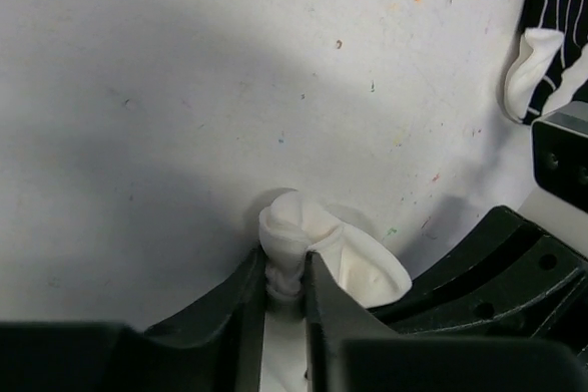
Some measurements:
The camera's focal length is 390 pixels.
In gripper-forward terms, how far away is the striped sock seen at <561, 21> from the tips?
13.5 centimeters.
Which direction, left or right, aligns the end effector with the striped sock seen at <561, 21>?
Right.
